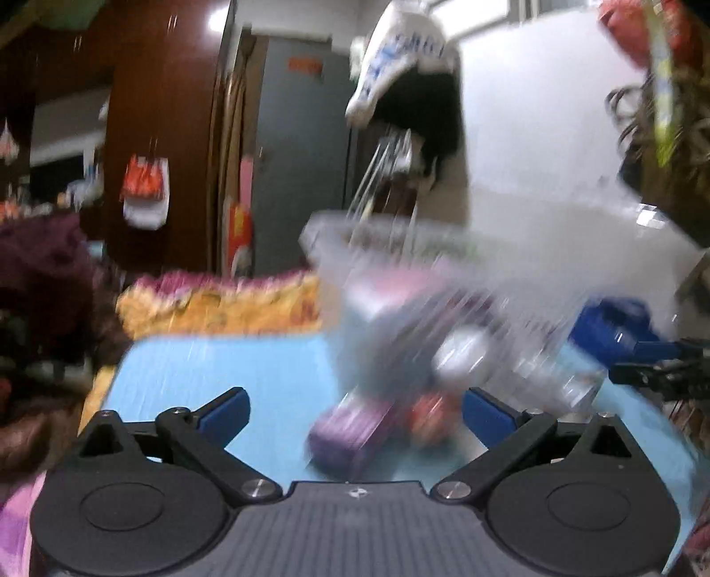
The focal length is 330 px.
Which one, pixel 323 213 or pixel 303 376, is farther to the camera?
pixel 323 213

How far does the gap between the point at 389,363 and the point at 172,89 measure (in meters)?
2.352

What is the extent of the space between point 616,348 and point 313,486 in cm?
72.9

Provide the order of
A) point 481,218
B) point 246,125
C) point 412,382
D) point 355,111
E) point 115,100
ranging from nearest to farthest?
point 412,382 → point 355,111 → point 481,218 → point 115,100 → point 246,125

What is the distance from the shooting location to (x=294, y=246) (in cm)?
262.0

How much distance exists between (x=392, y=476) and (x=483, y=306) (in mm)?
139

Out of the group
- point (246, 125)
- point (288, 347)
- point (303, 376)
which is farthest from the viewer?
point (246, 125)

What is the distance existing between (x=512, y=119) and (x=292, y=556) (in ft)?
4.111

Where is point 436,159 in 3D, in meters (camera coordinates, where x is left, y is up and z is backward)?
(-0.347, 0.663, -1.264)

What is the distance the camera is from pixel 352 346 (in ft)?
0.818

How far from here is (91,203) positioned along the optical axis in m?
1.670

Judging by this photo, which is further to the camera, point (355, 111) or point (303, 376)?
point (355, 111)

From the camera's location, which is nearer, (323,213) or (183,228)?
(183,228)

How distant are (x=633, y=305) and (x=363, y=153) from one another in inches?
89.29

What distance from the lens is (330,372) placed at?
30.9 cm

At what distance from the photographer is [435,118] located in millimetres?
1119

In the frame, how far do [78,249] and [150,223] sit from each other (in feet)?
4.557

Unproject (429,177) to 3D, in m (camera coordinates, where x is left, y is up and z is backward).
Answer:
(-0.328, 0.601, -1.332)

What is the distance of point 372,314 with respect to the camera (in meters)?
0.226

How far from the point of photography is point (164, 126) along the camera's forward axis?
5.413 ft

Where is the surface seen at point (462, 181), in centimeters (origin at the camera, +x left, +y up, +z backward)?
(-43.7, 54.4, -122.0)

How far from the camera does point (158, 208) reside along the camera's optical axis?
1822mm

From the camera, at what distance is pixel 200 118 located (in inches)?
67.79
